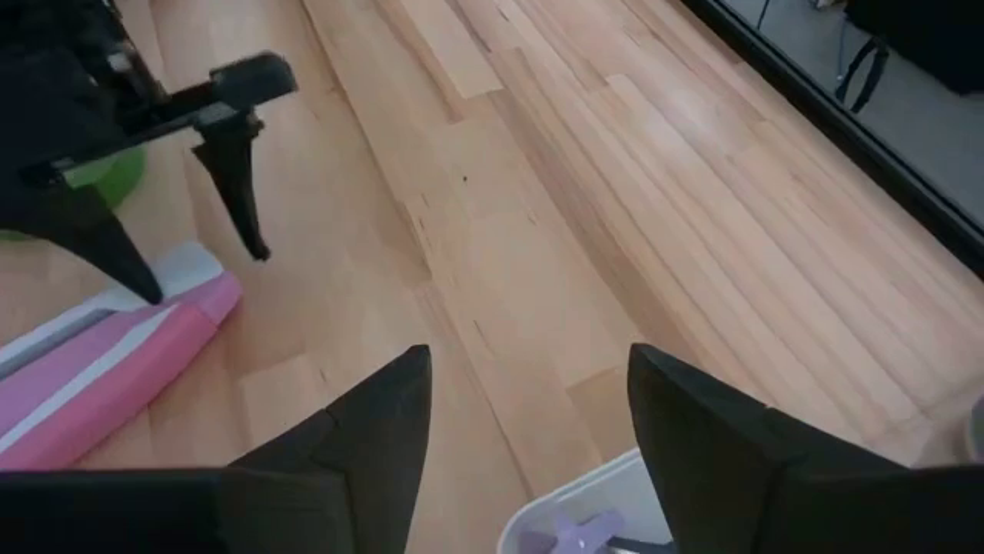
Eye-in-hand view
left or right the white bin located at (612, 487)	right
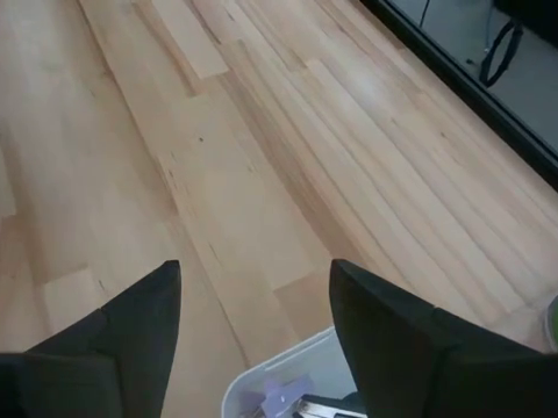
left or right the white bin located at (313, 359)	right
